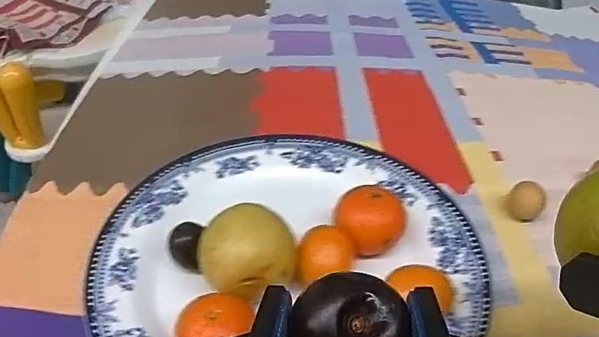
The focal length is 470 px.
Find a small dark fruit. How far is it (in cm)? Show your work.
Location: (184, 243)
Endpoints: (182, 268), (187, 221)
Apparent span = sqrt((187 - 182)^2 + (268 - 221)^2) = 47 px
Physical span ≈ 2.5 cm
Distance from the camera = focal length * physical span / apparent span = 470 * 2.5 / 47 = 25.0 cm
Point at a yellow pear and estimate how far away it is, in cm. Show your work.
Location: (245, 248)
Endpoints: (201, 275), (290, 229)
Apparent span = sqrt((290 - 201)^2 + (275 - 229)^2) = 100 px
Physical span ≈ 4.8 cm
Distance from the camera = focal length * physical span / apparent span = 470 * 4.8 / 100 = 22.6 cm
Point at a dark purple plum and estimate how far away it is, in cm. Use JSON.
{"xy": [351, 332], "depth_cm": 10.6}
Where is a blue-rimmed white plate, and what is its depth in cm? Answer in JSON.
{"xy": [278, 163], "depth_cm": 31.2}
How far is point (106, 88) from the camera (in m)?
0.394
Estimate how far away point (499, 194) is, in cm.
31.9
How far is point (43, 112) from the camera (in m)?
1.132
